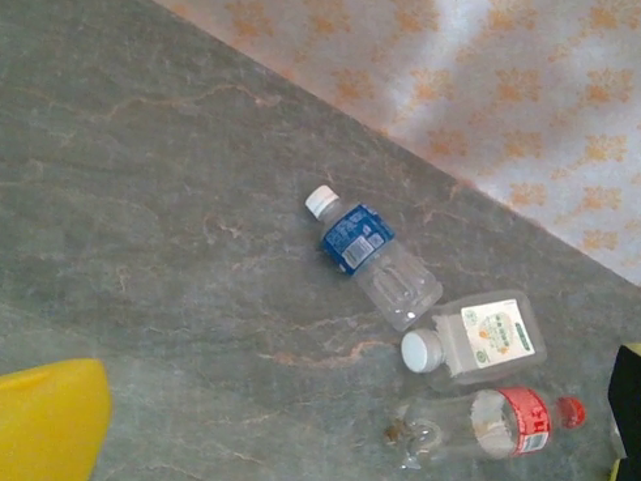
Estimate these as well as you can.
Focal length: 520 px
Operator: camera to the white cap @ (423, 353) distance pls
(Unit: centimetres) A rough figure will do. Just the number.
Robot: 49
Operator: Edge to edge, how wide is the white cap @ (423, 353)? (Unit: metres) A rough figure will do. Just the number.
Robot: 0.04
